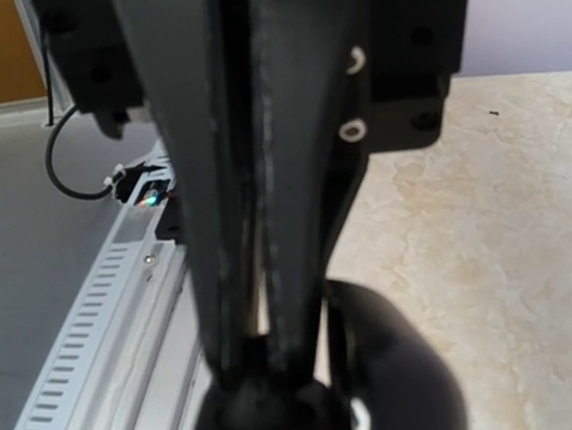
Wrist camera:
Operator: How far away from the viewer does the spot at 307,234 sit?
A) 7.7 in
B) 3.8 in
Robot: B) 3.8 in
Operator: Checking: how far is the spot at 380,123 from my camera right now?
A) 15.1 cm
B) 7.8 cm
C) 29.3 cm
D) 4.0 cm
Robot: A) 15.1 cm
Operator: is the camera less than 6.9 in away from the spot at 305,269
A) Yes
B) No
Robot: A) Yes
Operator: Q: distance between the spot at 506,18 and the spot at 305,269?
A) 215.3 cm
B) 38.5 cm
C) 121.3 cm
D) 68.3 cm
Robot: D) 68.3 cm
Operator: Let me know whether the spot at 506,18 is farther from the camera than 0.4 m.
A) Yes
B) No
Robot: A) Yes
